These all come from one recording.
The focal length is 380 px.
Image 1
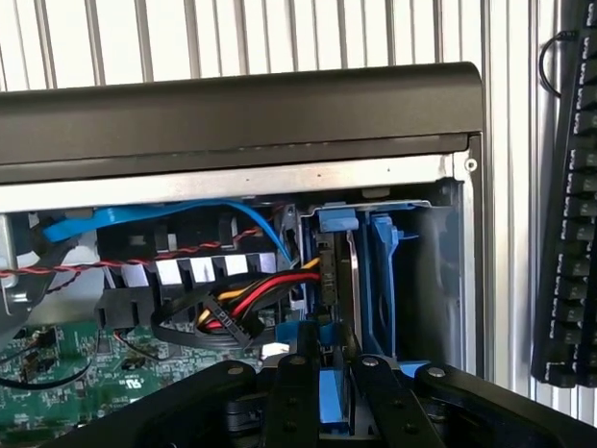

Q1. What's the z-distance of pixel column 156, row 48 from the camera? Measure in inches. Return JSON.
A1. {"estimate_in": 12.3}

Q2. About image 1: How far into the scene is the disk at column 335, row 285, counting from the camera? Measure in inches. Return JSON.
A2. {"estimate_in": 6.8}

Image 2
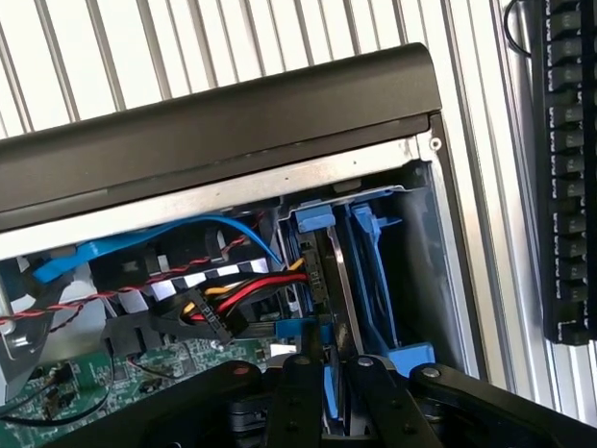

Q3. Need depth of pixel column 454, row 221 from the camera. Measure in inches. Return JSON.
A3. {"estimate_in": 6.2}

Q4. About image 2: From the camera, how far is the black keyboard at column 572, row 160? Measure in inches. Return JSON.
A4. {"estimate_in": 11.5}

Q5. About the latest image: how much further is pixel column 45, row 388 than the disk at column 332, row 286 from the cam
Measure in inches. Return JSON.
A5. {"estimate_in": 5.2}

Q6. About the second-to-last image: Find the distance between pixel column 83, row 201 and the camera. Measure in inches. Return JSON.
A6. {"estimate_in": 5.9}

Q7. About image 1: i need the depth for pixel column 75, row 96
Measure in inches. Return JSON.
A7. {"estimate_in": 6.0}

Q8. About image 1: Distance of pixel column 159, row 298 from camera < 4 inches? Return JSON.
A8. {"estimate": false}

